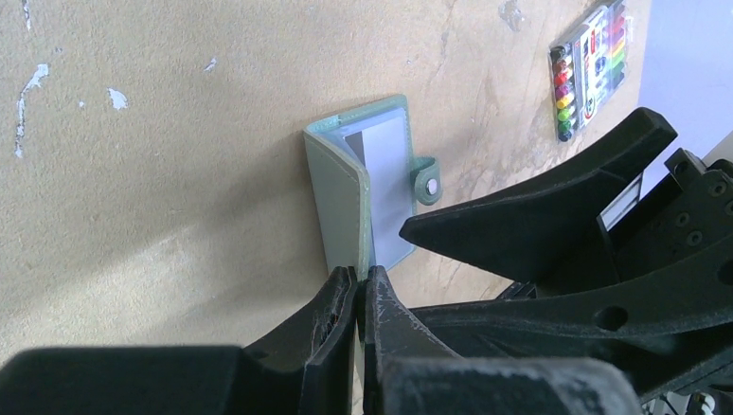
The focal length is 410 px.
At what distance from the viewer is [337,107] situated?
8.30 inches

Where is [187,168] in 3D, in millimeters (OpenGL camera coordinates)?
(-73, 16, -167)

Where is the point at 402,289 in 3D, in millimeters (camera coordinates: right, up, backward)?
(26, -57, -283)

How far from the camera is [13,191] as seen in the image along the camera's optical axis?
0.133 metres

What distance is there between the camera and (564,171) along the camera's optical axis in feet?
0.583

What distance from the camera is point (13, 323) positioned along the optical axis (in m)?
0.141

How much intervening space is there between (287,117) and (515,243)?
12.5 cm

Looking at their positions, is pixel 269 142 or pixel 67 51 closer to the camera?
pixel 67 51

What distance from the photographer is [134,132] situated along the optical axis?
15.2 cm

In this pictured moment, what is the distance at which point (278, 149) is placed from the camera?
193 mm

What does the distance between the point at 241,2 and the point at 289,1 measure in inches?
0.90

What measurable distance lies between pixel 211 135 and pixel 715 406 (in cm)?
144.6

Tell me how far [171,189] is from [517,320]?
13.9 cm

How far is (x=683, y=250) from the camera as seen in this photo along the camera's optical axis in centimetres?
13.6

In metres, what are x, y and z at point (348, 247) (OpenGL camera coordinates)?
(-0.007, -0.016, -0.163)

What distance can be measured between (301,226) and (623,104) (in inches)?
19.72

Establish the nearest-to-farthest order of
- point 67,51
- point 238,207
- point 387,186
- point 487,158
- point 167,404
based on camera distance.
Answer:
point 167,404
point 67,51
point 238,207
point 387,186
point 487,158

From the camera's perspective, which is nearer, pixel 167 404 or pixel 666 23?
pixel 167 404

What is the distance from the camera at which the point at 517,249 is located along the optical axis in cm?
19.8

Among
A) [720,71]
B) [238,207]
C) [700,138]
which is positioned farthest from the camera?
[700,138]

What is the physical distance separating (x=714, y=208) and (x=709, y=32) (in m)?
0.527

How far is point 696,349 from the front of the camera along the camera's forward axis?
0.363 feet

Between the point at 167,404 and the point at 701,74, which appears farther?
the point at 701,74
